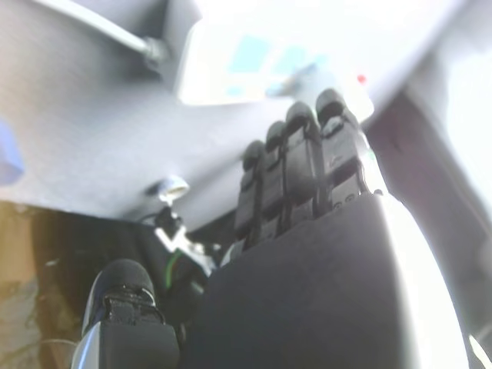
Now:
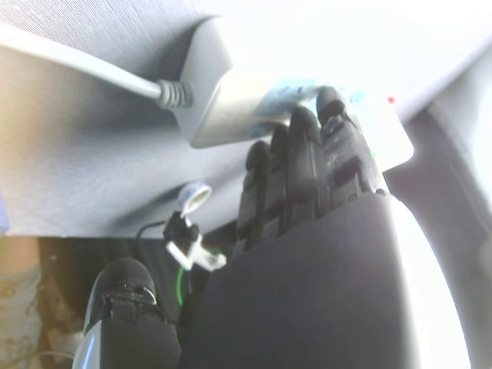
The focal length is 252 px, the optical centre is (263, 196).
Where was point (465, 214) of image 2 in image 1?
[448, 190]
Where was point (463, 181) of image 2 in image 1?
[444, 160]
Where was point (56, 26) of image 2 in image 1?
out of view
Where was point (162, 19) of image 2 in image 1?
out of view
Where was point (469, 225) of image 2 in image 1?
[453, 201]
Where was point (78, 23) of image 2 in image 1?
out of view
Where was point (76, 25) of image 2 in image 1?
out of view
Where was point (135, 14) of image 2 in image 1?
out of view
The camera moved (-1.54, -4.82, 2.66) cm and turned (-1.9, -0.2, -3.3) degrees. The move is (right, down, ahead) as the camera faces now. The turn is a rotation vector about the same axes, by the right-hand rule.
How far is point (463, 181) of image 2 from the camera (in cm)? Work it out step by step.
Match in image 1: (444, 160)
Lens distortion: small
With the camera's turn undone = (444, 160) rotated by (1.9, 0.2, 3.3) degrees = (448, 162)
Parallax in y = 162 - 181 = -19 px
Pixels from centre = 162 - 196 = -34 px
Depth = (focal length · move down - pixels from centre · move ahead) / parallax = (252 · (-4.82) - (-34) · 2.66) / (-19) = (-1214.64 - (-90.44)) / (-19) = -1124.2 / (-19) = 59.2 cm
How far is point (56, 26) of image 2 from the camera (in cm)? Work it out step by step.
Match in image 1: out of view, so can't triangulate
Depth by eye ≈ 9.0 cm
